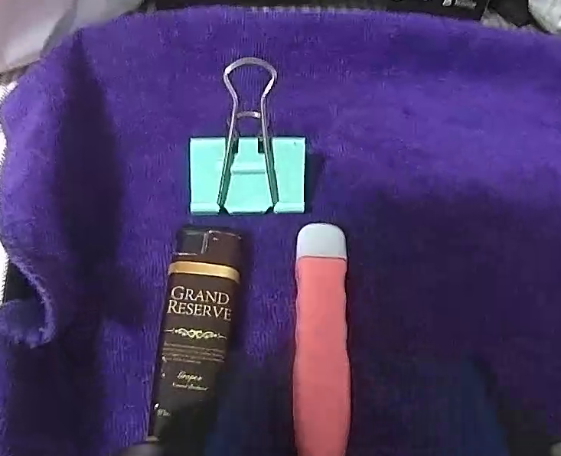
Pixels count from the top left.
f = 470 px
Operator: What's the distance from my viewpoint to the surface at [424, 410]? Measure in inches.
Robot: The surface at [424, 410] has a depth from the camera of 5in.
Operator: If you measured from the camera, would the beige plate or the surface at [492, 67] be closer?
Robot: There isn't a beige plate in this view.
Operator: Check whether the surface at [541, 372] lies at a greater depth than the purple towel near [439, 111]. Write 1 for yes and 0 for no.
Robot: 0
Operator: The surface at [66, 89] closer than 4in to the lens? Write 1 for yes and 0 for no.
Robot: 0
